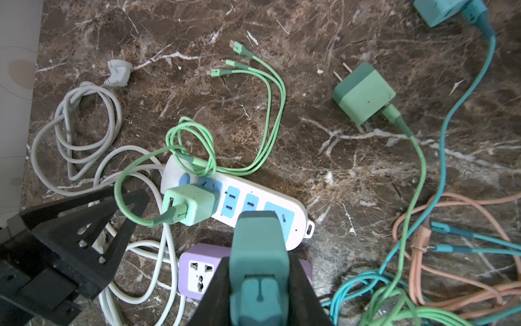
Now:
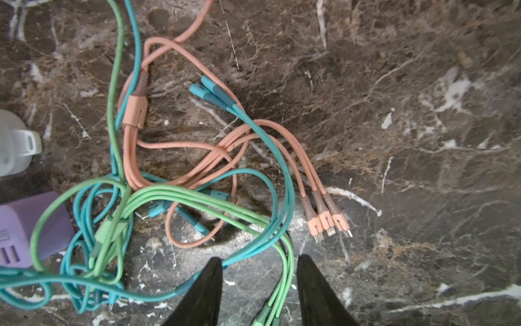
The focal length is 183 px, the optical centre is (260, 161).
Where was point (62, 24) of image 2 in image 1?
[363, 155]
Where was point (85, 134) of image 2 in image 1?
[352, 230]
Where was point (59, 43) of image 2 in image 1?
[356, 165]
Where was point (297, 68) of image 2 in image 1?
out of view
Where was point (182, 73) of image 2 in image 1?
[460, 217]
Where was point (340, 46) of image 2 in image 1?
out of view
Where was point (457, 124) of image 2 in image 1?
out of view
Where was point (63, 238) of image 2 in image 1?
hidden
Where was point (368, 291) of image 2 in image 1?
out of view
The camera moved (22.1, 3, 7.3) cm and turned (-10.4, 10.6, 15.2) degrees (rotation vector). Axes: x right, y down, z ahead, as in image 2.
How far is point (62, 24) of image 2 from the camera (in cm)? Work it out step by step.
In image 1: (363, 155)
Lens distortion: small, but non-square pixels can throw off triangulation
Depth ≈ 14.3 cm
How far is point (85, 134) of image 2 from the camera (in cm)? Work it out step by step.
In image 1: (352, 230)
Lens distortion: small
Without the rotation = (352, 230) rotated by (10.4, -10.6, -15.2) degrees = (319, 172)
Shift in x = 319 − 85 = 234 px
Pixels from centre = 319 − 260 = 59 px
Depth = (focal length × move right − pixels from centre × move ahead) / shift = (183 × 22.1 − 59 × 7.3) / 234 = (4044.3 − 430.7) / 234 = 3613.6 / 234 = 15.4 cm
